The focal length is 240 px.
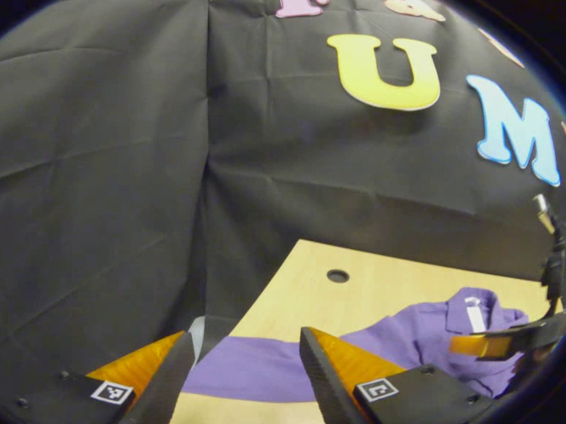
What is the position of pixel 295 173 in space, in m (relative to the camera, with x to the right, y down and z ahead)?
(0.041, -0.140, 0.728)

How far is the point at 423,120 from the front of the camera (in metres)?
0.53

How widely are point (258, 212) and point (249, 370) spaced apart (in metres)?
0.62

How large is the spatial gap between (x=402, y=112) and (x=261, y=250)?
0.72 meters

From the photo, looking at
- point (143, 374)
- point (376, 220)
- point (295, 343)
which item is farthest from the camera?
point (376, 220)

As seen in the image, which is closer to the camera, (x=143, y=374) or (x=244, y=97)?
(x=143, y=374)

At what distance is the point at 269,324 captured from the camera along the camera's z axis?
35.8cm

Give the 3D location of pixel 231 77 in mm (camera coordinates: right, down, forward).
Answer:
(-167, -587, 730)

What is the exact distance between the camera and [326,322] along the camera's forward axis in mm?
370

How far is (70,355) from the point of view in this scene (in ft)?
1.12

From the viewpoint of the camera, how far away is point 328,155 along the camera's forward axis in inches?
26.49

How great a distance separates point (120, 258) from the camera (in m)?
0.56

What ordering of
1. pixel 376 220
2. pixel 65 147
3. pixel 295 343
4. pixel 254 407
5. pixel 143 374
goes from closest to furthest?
pixel 143 374, pixel 254 407, pixel 295 343, pixel 65 147, pixel 376 220

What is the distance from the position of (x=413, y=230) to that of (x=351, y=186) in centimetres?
23.9

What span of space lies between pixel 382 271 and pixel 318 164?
1.289 ft

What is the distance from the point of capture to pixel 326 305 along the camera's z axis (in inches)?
16.65

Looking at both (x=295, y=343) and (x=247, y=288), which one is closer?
(x=295, y=343)

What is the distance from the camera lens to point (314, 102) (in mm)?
652

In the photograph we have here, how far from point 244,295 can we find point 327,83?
100.0 centimetres

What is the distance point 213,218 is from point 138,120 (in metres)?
0.52

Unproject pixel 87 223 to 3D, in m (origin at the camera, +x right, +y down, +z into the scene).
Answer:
(-0.523, 0.024, 0.465)

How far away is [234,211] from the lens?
0.86 m

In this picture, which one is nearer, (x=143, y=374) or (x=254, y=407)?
(x=143, y=374)
